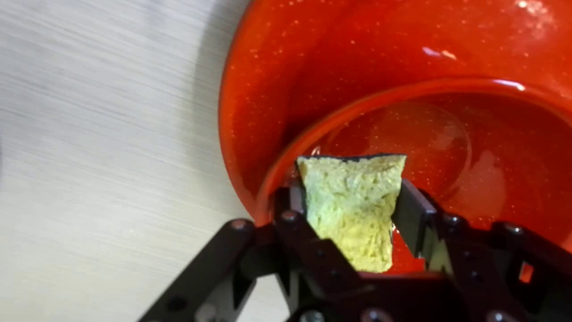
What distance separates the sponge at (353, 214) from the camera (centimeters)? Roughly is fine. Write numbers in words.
sixteen centimetres
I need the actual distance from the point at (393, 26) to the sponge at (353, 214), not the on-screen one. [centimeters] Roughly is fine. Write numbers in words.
ten centimetres
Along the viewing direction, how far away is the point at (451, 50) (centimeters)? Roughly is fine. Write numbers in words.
seventeen centimetres
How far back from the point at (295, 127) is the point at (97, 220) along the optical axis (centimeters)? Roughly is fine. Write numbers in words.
seven centimetres
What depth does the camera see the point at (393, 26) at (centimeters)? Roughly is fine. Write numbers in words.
seventeen centimetres
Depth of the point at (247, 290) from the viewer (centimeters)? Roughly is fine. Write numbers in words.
twelve centimetres
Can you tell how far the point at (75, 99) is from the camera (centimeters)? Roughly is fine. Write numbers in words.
twenty centimetres
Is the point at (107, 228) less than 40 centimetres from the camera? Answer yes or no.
yes
